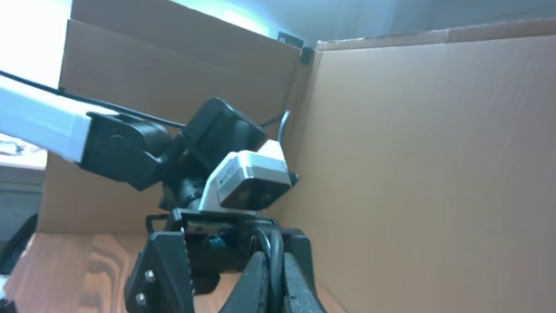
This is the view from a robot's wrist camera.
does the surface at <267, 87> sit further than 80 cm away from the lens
yep
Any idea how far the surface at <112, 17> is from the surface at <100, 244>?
roughly 65.3 cm
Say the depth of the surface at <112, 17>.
roughly 83.1 cm
